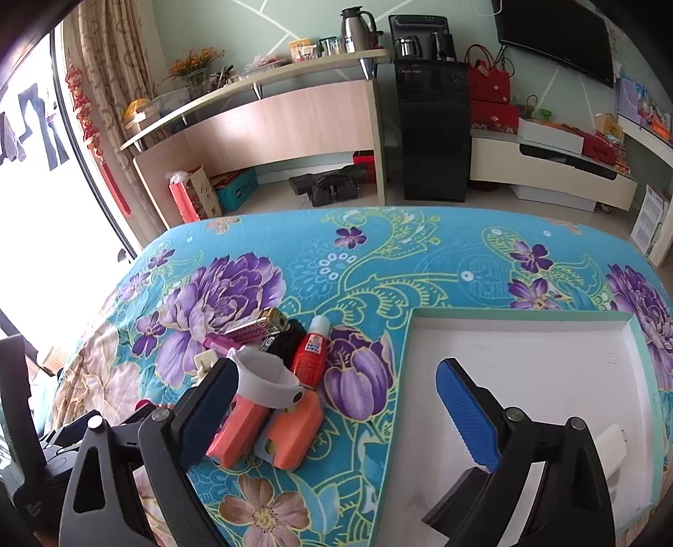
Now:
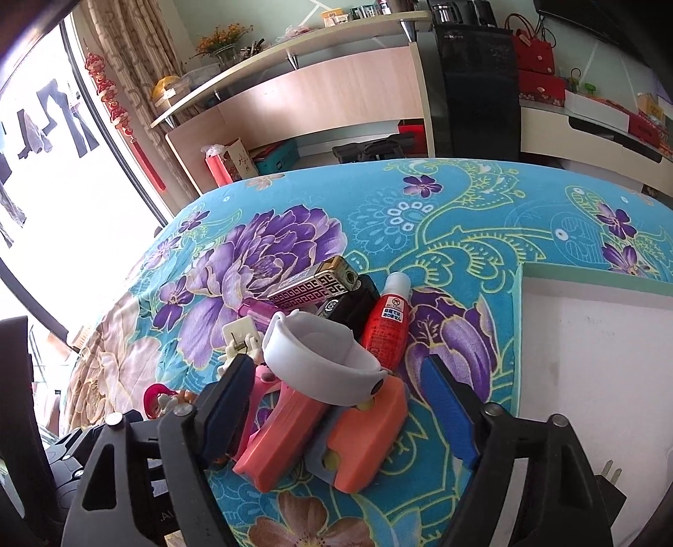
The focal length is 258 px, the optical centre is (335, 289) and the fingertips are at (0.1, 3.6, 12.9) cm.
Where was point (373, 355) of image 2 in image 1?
[296, 376]
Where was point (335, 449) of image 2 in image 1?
[273, 440]
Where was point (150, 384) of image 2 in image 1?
[136, 401]
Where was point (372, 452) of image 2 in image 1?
[298, 442]
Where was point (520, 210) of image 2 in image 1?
[431, 256]
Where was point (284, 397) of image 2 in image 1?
[238, 403]
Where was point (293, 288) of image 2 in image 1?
[243, 328]
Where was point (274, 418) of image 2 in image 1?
[231, 418]
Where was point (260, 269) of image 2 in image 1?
[219, 309]
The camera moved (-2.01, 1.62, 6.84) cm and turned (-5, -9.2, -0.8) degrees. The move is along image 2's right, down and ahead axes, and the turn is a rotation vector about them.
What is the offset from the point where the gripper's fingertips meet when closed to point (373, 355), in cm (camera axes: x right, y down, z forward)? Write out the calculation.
Same point in image 1: (296, 376)
Lens distortion: too large to triangulate
Estimated depth ≈ 14.8 cm
Right of the camera = (x − centre x) × depth ÷ focal length = (373 − 335) × 14.8 ÷ 258 = 2.2 cm
Down from the camera = (y − centre y) × depth ÷ focal length = (355 − 289) × 14.8 ÷ 258 = 3.8 cm
Offset = (right, down, depth) − fingertips = (2.2, 3.8, 14.8) − (0.1, 3.6, 12.9) = (2.1, 0.2, 1.9) cm
If I closed now, would that point be between the fingertips? no
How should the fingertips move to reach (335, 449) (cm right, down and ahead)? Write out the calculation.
Same point in image 1: (273, 440)
Lens distortion: too large to triangulate
Estimated depth ≈ 11.5 cm
Right of the camera ≈ 0.0 cm
Down from the camera ≈ 8.2 cm
Offset = (right, down, depth) − fingertips = (0.0, 8.2, 11.5) − (0.1, 3.6, 12.9) = (-0.1, 4.6, -1.4) cm
If I closed now, would that point be between the fingertips? no
